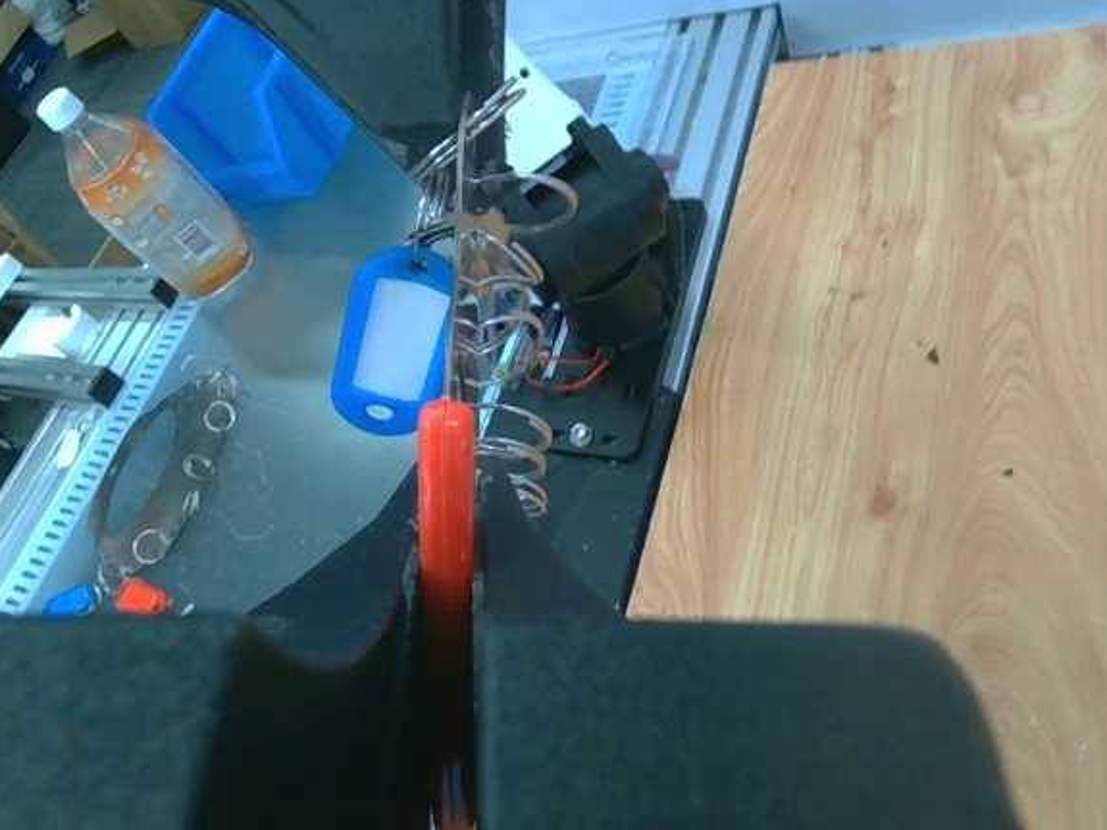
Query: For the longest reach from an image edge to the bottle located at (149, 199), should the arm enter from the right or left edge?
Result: Right.
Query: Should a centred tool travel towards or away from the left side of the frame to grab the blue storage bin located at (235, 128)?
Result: Towards.
